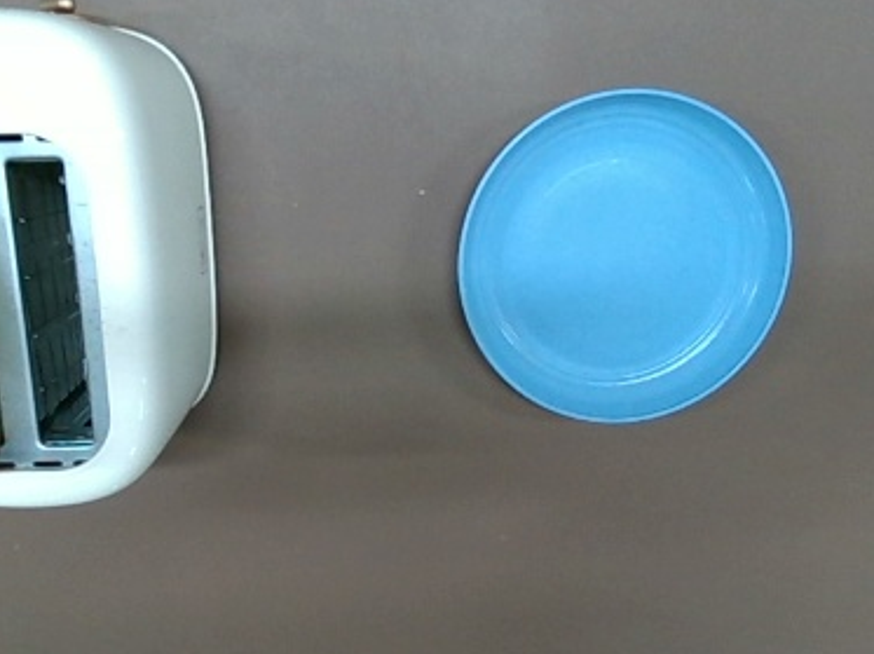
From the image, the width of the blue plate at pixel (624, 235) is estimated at 19.7 cm.
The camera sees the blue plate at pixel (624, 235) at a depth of 55.1 cm.
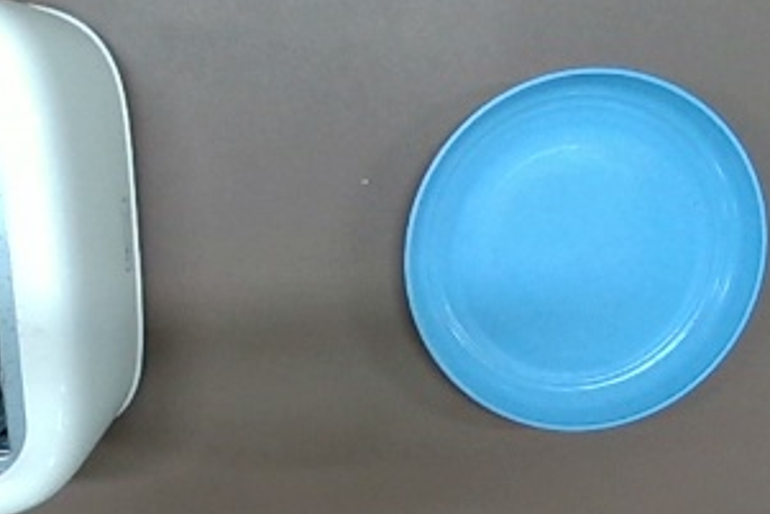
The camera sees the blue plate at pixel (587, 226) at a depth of 55.4 cm.
